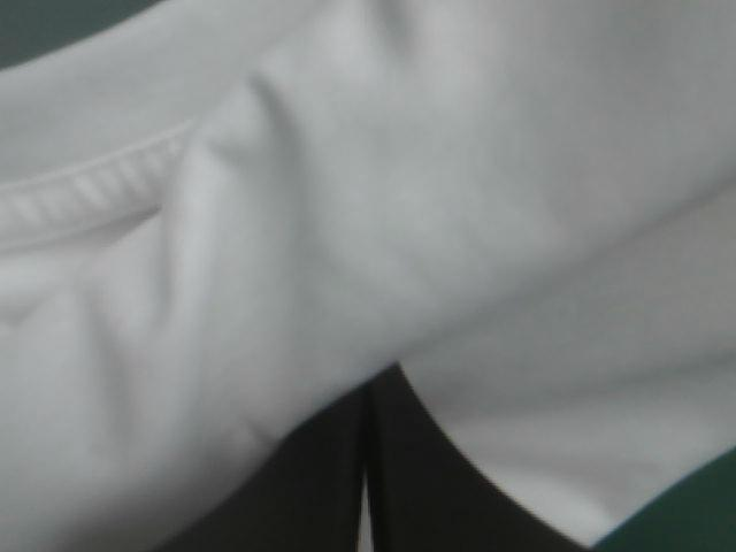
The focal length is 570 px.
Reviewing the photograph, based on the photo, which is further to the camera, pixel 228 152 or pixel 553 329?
pixel 553 329

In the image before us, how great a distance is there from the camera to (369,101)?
12.6 centimetres

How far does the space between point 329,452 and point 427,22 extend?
3.78 inches

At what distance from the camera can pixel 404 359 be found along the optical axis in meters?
0.144

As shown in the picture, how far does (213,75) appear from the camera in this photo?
121mm

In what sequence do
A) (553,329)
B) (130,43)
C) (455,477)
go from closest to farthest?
1. (455,477)
2. (130,43)
3. (553,329)

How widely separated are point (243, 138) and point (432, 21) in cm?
5.1

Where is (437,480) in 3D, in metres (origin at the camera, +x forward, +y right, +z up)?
(0.073, 0.009, -0.030)

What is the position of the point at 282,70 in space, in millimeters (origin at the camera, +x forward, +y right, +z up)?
(123, -17, 38)

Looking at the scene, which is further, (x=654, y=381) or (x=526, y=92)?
(x=654, y=381)

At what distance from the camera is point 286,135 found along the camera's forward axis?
12.2 centimetres

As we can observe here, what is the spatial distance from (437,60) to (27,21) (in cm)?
8.3

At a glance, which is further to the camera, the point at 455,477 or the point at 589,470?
the point at 589,470

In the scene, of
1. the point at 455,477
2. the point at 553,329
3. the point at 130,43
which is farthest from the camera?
the point at 553,329

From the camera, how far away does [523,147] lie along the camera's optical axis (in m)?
0.137

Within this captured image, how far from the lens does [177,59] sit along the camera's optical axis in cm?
11.8

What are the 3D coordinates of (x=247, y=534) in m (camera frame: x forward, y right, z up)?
(0.061, -0.012, -0.030)

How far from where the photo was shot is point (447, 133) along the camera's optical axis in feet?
0.431

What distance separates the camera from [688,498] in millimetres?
199

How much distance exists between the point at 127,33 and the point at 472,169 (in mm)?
79

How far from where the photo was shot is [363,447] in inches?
3.92

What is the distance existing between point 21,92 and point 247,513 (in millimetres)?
88

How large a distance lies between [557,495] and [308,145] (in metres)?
0.127
